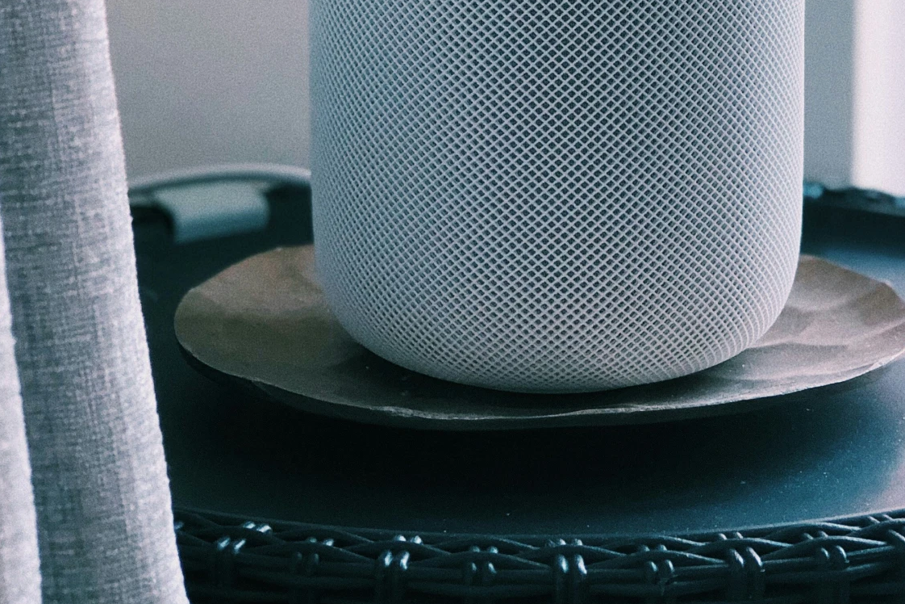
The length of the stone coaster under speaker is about twenty-one centimetres.
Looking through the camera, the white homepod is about seventy-nine centimetres away.
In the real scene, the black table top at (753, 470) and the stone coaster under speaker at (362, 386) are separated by eleven centimetres, point to point.
